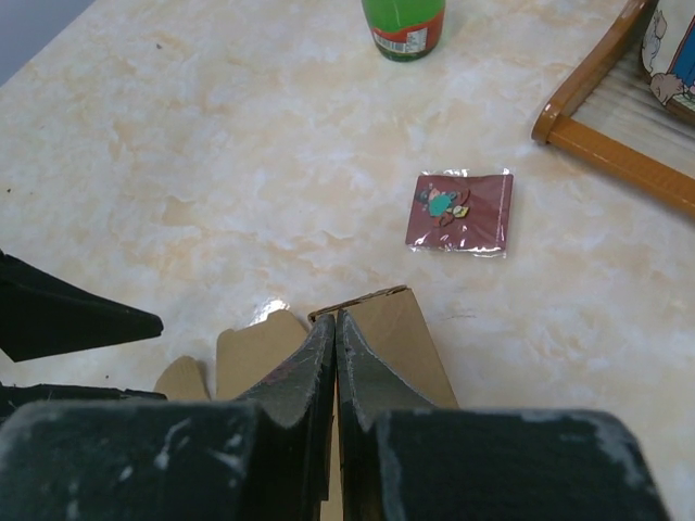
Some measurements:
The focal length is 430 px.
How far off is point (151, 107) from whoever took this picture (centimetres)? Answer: 42.5 cm
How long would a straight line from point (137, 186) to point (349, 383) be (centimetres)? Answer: 37.4 cm
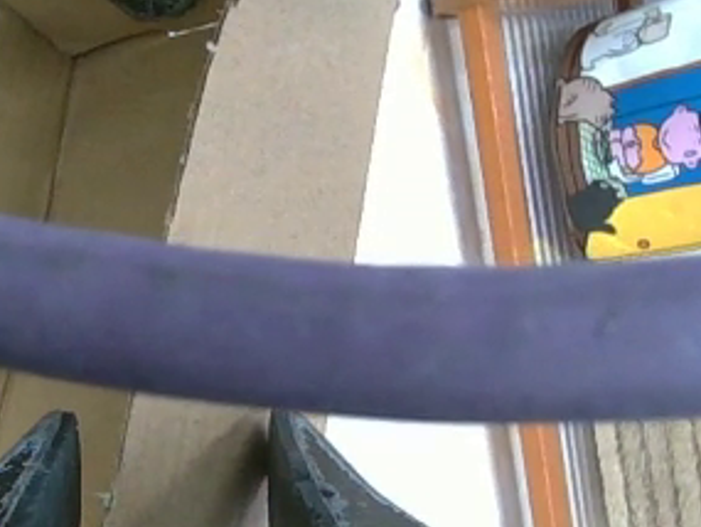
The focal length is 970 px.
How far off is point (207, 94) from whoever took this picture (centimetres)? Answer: 14.1 cm
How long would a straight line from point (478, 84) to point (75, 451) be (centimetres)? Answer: 27.6 cm
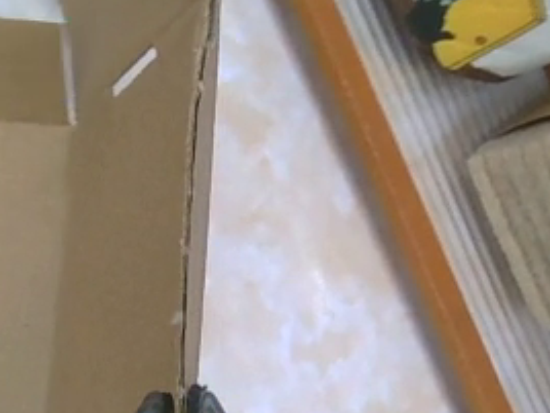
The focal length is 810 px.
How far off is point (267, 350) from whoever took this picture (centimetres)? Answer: 32.9 cm
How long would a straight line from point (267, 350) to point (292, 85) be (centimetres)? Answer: 12.0 cm
